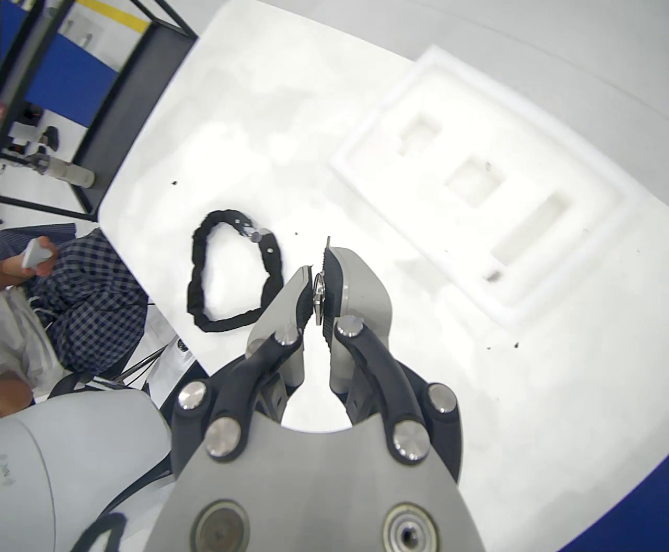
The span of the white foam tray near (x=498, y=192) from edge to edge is 21.6 cm.
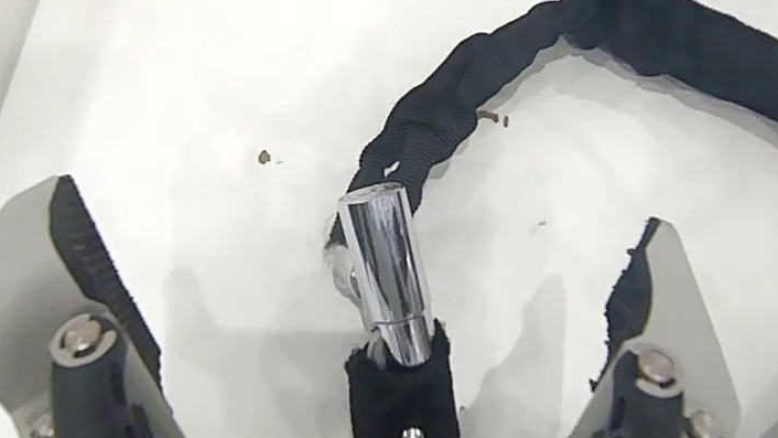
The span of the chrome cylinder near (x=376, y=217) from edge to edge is 1.9 cm.
